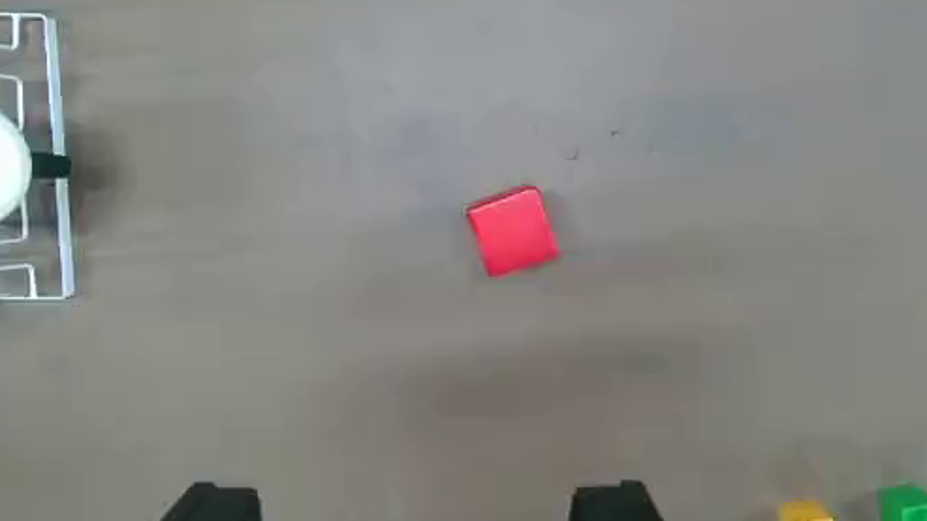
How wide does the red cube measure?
0.050m
